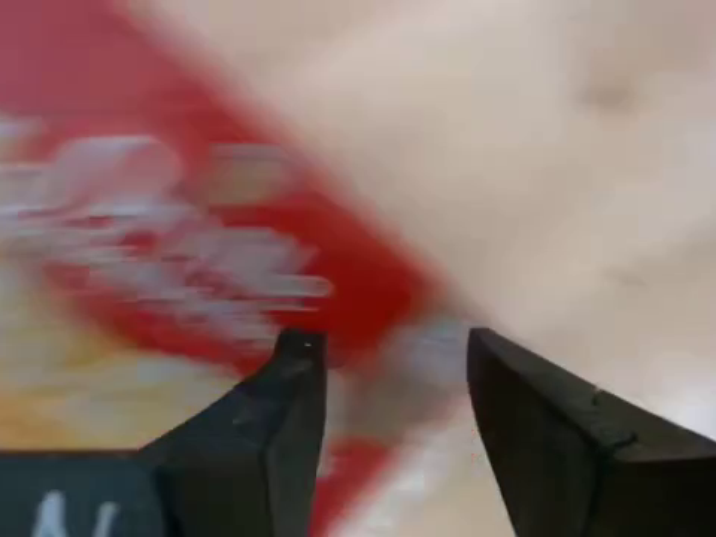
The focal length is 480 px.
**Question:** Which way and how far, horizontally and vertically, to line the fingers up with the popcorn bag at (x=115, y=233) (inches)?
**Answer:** 2.5 inches left and 1.1 inches up to line up with the popcorn bag at (x=115, y=233).

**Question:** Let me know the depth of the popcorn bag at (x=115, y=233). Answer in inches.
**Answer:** 4.1 inches, roughly.

